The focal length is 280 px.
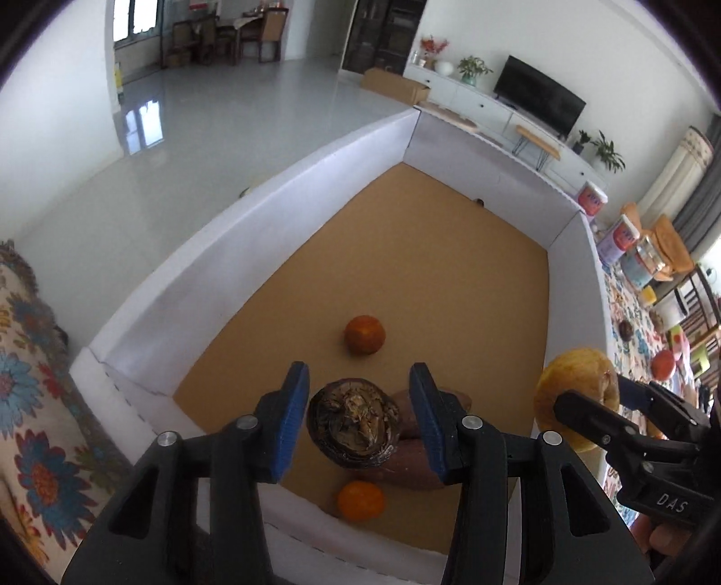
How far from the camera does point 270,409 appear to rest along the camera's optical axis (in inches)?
3.20

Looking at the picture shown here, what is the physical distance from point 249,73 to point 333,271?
344.1 centimetres

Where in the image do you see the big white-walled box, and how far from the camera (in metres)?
(253, 234), 0.172 metres

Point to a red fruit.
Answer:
(663,365)

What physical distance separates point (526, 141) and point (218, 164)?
8.559 feet

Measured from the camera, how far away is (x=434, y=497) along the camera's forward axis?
0.165 m

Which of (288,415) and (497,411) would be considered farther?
(497,411)

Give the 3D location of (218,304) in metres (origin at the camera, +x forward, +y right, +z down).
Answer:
(0.179, -0.097, 0.005)

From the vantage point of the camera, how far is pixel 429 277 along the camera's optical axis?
0.917 feet

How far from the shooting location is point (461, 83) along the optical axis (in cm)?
198.0

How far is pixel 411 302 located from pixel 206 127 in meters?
1.925

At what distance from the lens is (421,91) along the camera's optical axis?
205.9cm

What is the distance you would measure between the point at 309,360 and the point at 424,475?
0.119m

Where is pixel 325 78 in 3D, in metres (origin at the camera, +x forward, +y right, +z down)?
(2.349, -0.348, -2.427)

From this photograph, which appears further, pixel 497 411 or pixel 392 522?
pixel 497 411

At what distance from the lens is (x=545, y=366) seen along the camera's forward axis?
9.71 inches

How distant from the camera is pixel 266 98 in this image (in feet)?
5.889

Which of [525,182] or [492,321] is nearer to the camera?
[492,321]

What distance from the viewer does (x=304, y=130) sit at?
1.524 m
